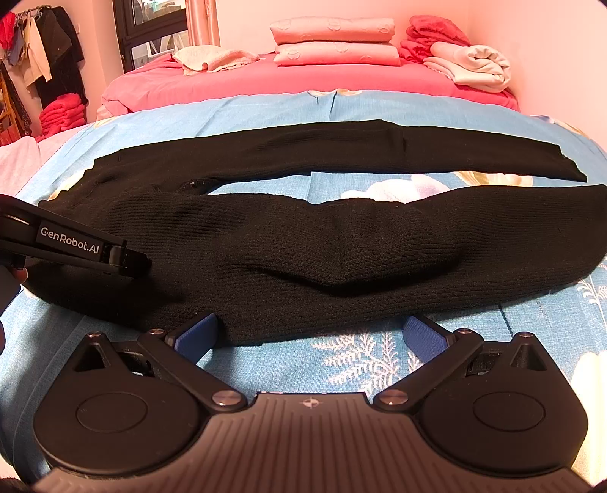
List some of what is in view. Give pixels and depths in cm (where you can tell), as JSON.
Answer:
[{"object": "blue sheet", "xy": [364, 364], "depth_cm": 12.9}, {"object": "cream towel", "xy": [216, 59], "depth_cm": 101.8}, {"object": "pink wall", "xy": [554, 57]}, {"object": "red bed cover", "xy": [304, 80], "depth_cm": 85.4}]

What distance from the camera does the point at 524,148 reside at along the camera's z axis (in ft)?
0.979

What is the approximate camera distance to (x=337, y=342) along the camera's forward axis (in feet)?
0.454

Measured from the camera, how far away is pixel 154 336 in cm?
8.4

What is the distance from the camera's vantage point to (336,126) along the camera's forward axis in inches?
13.54

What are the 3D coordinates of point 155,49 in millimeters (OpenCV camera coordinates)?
(-1183, -1525, 1559)

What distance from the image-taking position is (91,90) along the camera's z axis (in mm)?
1468

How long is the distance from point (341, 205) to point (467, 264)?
90 millimetres

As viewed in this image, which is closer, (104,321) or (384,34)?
(104,321)

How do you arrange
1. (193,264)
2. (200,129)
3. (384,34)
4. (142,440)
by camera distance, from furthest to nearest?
1. (384,34)
2. (200,129)
3. (193,264)
4. (142,440)

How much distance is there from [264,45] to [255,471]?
1.759m

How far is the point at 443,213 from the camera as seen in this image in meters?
0.168

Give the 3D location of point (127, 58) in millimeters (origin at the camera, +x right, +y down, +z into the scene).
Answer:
(-1420, -1481, 1516)

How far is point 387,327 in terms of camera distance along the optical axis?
0.142 metres

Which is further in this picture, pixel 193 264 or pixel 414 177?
pixel 414 177

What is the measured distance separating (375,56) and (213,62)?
690 millimetres

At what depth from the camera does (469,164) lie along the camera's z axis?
271mm

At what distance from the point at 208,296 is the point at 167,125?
0.462 m
